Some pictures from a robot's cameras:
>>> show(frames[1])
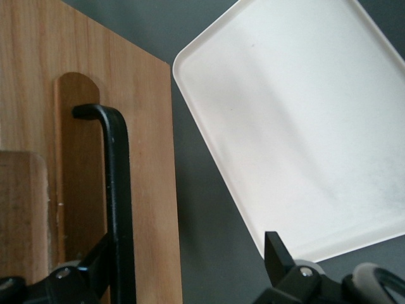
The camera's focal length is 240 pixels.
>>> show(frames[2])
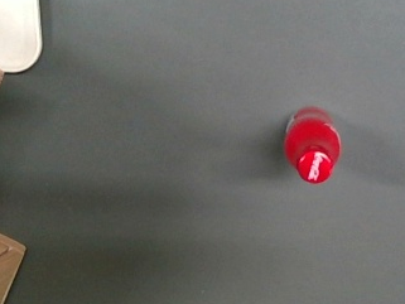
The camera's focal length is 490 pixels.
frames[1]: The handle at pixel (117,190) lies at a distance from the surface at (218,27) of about 350 mm.
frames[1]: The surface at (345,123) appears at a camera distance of 314 mm.
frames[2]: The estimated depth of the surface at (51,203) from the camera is 626 mm.
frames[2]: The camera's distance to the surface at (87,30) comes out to 573 mm.
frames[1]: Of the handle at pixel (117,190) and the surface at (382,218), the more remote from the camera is the surface at (382,218).
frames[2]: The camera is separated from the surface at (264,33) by 538 mm.
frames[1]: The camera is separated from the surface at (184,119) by 429 mm.
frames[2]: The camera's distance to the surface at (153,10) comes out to 555 mm.
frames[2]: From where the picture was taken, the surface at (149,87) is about 574 mm away.
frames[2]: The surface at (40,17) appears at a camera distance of 579 mm.
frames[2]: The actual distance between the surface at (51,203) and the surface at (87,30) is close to 213 mm.
